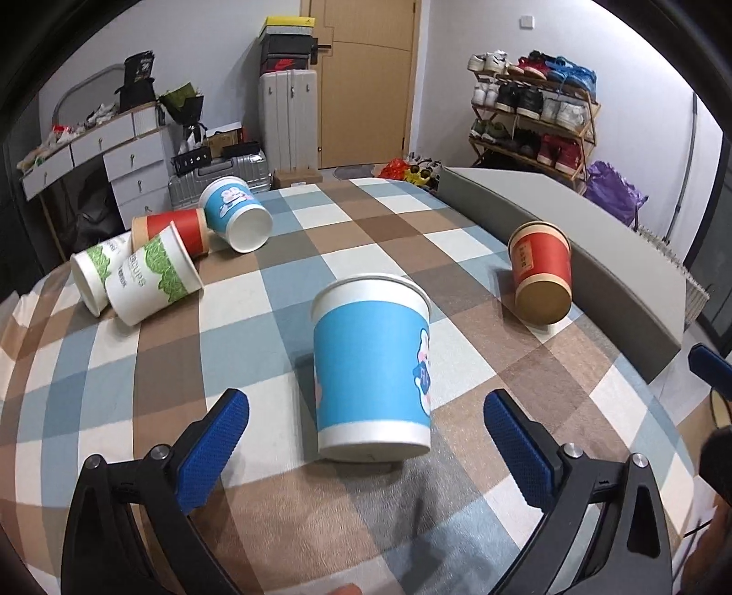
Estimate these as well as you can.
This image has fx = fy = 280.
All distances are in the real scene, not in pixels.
What's the as-the-crow-flies distance from the point at (388,100) to the point at (583,289)?
85.6 inches.
What's the as-the-crow-flies distance from the point at (472,204) to the point at (417,149)?
83.6 inches.
What's the as-the-crow-flies distance from the point at (520,386) to the point at (360,271)?
6.8 inches.
Estimate how far from the lens the point at (360,271) is.
10.5 inches.
Does the camera see the point at (417,149) at a greater distance than the point at (583,289)?
Yes.
what is distance of the point at (520,386) to the camera
7.0 inches.
